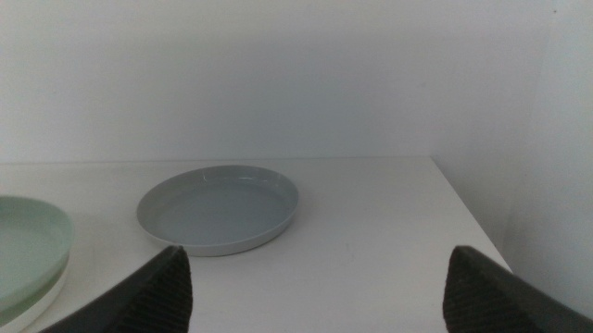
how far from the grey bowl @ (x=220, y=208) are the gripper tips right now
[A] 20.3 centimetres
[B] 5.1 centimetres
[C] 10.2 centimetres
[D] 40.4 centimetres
D
